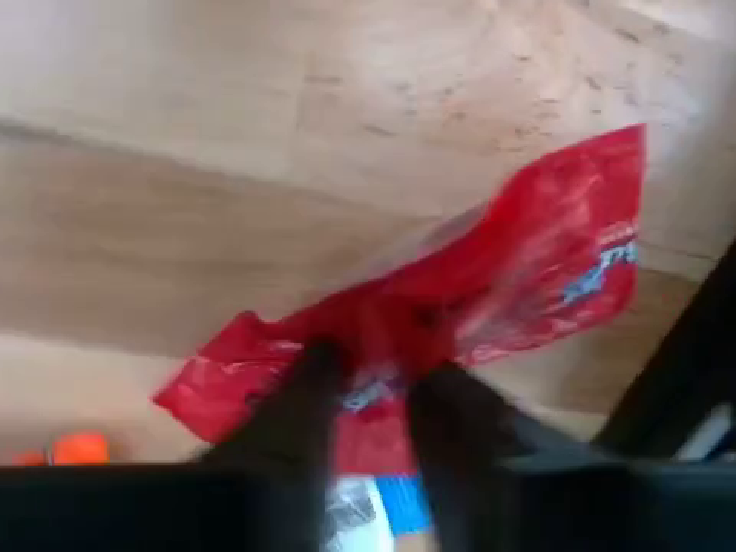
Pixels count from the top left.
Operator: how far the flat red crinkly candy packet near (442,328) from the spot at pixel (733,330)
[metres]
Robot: around 0.067 metres
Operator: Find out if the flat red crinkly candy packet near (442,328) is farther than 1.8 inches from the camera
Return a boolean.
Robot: true
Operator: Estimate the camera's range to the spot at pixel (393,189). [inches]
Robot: around 3.8 inches
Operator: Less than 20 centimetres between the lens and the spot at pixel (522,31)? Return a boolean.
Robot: true
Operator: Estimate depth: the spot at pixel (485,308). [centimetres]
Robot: around 10.3 centimetres
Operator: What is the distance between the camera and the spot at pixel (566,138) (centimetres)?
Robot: around 9.7 centimetres
